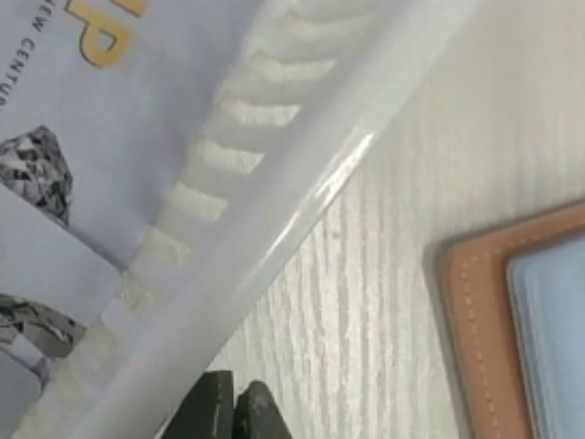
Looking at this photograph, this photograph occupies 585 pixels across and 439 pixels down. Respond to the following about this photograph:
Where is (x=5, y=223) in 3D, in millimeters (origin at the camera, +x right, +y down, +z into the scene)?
(-49, 1, 140)

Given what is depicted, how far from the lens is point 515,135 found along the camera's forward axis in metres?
0.176

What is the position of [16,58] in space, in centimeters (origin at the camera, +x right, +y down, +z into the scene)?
(-4.7, -2.7, 14.2)

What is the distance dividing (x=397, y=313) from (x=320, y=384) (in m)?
0.021

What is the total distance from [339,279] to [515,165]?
0.144ft

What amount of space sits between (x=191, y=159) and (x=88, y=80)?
0.89 inches

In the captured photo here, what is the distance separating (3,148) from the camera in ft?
0.464

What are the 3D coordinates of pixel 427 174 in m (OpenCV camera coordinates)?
(0.027, -0.009, 0.171)

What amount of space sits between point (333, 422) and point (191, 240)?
5.4 cm

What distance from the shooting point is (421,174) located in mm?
170

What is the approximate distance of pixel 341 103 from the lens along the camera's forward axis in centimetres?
12.6

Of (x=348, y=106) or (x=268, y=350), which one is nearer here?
(x=348, y=106)

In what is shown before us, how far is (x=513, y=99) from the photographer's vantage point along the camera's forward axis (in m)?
0.175

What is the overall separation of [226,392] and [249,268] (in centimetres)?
2.3

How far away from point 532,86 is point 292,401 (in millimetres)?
80

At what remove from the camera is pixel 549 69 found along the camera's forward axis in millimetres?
177

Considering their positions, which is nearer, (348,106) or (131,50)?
(348,106)

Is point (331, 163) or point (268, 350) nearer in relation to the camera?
point (331, 163)

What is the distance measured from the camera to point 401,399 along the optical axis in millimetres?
172

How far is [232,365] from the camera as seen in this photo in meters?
0.160

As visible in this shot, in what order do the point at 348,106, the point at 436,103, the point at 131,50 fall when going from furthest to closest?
the point at 436,103
the point at 131,50
the point at 348,106

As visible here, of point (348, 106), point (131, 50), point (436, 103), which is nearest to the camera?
point (348, 106)

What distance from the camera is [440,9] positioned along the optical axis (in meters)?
0.128
